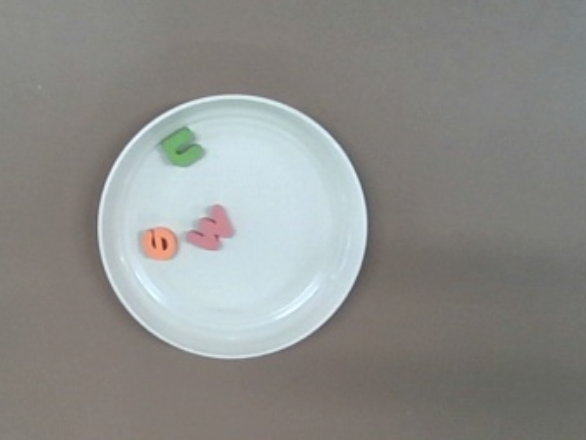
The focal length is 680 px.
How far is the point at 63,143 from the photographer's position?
499mm

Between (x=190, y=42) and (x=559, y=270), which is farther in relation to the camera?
(x=559, y=270)

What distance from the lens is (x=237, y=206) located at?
515 millimetres

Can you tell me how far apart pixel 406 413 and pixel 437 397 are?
0.093 ft

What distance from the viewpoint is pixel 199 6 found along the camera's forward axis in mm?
491

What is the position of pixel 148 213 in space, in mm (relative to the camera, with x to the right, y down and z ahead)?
(-110, -5, 508)

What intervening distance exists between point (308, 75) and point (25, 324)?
0.295 metres

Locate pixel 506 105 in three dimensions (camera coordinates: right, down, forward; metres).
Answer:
(0.152, -0.081, 0.523)

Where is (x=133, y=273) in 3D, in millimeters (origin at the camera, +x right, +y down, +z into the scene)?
(-124, 41, 512)

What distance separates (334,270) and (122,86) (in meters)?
0.209

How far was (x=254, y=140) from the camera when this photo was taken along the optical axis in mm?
505

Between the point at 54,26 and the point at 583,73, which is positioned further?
the point at 583,73

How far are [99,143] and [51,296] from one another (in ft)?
0.424

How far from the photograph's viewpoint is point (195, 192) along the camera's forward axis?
510mm

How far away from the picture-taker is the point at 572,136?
0.532 metres

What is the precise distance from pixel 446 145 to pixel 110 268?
265 mm

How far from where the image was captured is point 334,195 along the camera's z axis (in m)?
0.513

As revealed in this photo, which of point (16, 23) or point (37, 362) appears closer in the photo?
point (16, 23)

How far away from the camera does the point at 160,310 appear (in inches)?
20.41

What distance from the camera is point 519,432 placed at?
572 mm

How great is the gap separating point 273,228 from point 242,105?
0.314 ft
